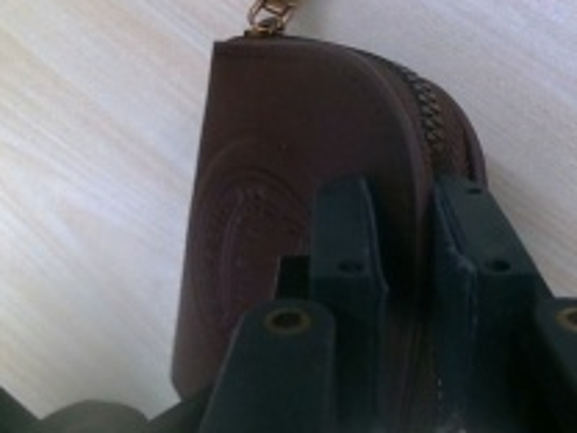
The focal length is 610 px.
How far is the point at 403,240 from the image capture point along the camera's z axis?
0.11 meters

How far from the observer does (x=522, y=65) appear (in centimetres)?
15.0

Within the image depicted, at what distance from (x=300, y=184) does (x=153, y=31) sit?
0.08 metres

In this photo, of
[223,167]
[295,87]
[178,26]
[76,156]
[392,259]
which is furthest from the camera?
[76,156]

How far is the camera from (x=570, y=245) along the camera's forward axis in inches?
6.17

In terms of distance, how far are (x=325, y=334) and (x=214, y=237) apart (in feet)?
0.30

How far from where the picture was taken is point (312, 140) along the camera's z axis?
132 millimetres

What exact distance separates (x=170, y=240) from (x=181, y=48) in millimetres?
59

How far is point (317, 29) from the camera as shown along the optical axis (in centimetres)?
16.5

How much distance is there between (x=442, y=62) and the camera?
0.16 meters

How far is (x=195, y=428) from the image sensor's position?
0.07 m

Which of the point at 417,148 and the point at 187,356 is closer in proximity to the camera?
the point at 417,148

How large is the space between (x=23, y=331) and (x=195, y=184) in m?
0.10

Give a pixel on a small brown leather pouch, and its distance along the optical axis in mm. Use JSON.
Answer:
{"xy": [292, 181], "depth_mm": 136}

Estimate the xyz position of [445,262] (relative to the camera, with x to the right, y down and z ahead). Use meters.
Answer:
(0.023, 0.007, 0.087)

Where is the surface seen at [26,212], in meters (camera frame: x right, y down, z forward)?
(-0.086, -0.002, 0.209)

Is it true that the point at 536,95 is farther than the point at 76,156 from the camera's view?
No

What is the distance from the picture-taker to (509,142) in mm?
156
